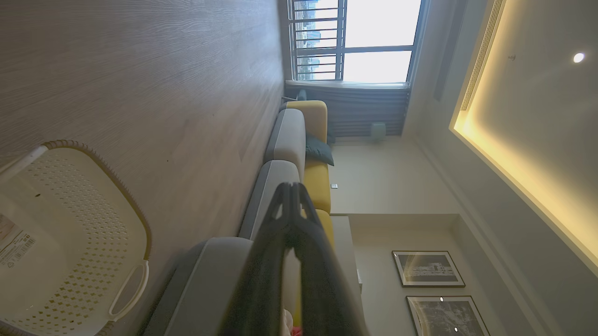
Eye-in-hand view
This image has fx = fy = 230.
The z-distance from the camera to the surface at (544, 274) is 1.99m.
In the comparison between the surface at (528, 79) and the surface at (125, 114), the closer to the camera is the surface at (125, 114).
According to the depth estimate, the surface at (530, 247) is 2.15m from the camera.
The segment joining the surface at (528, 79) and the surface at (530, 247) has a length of 1.82m.
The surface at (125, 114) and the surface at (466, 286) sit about 3.30m from each other.
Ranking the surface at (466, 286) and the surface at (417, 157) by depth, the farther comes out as the surface at (417, 157).
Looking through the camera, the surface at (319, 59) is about 3.84m away.
